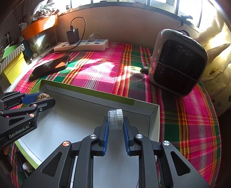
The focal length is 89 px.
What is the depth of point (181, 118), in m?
0.14
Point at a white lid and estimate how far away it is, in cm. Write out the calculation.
Pixel: (115, 118)
Endpoints: (114, 109), (116, 129)
Size in pixels = √((116 − 114)² + (129 − 109)²) = 20 px
Actual size ≈ 2.5 cm
Distance from the camera = focal length × actual size / size in pixels = 89 × 2.5 / 20 = 11.1 cm
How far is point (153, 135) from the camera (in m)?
0.10
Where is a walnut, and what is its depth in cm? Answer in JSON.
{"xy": [42, 96], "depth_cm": 12.3}
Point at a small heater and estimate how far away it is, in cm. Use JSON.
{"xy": [179, 63], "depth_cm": 12.2}
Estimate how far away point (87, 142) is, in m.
0.07
